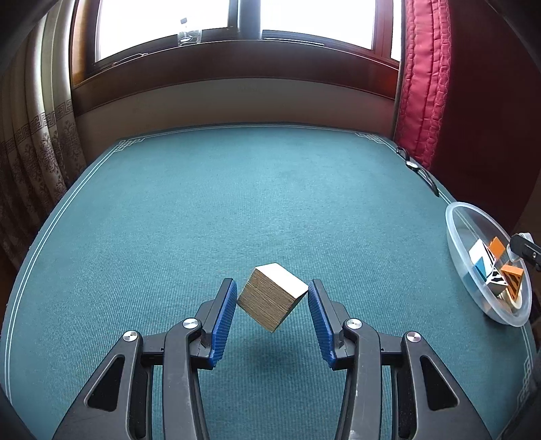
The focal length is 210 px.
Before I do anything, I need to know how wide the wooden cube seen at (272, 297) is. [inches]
around 1.3 in

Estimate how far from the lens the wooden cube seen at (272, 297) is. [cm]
around 11.6 cm

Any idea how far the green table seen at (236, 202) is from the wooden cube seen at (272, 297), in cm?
around 15.4 cm

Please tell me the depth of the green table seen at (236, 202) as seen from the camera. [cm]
around 24.6 cm

